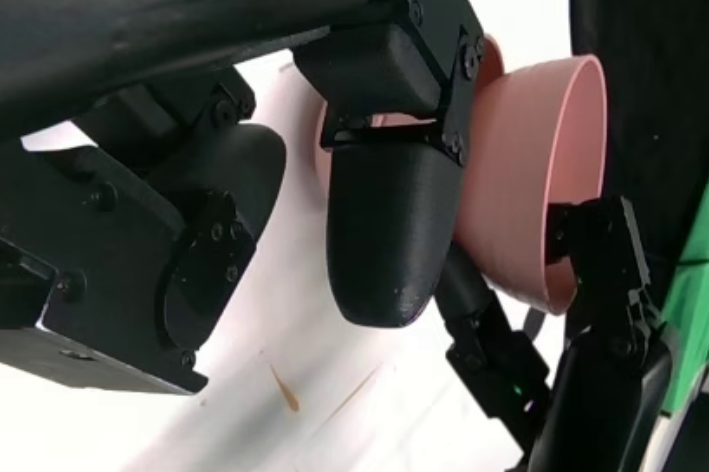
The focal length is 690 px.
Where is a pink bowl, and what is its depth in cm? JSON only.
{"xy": [541, 176], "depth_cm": 26.6}
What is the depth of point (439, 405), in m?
0.580
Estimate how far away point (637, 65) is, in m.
0.965
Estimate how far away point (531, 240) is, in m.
0.268
